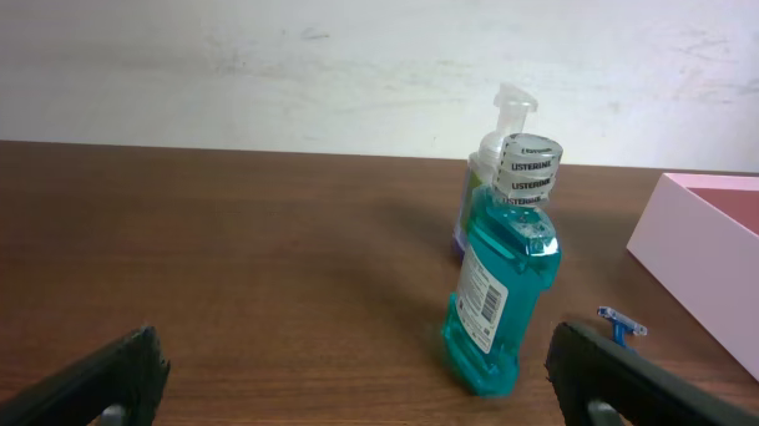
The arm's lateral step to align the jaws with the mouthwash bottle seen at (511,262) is 85 mm right.
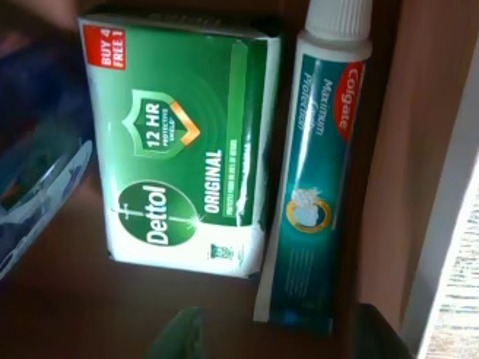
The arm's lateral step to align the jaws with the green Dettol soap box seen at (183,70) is 23 mm left.
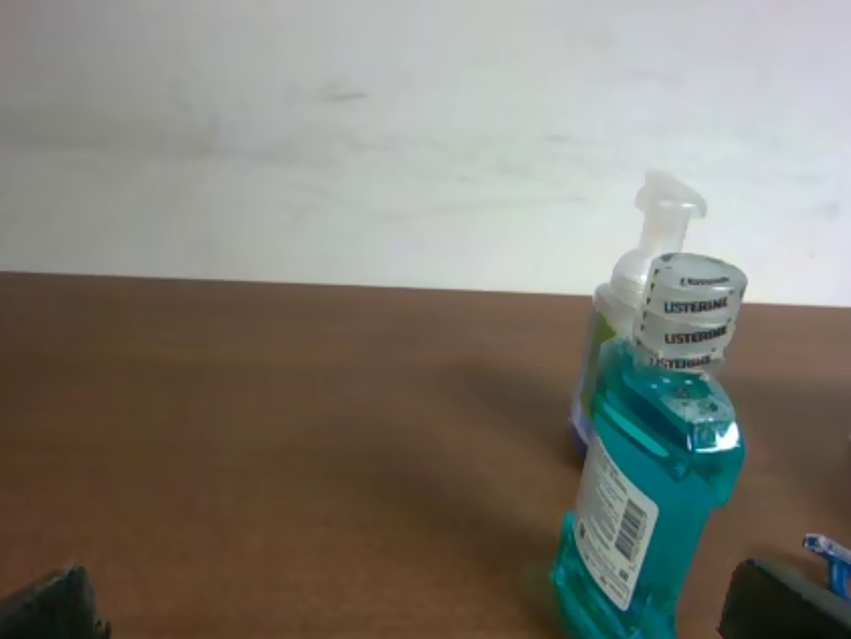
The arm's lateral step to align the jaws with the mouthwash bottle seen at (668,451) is 86 mm right.
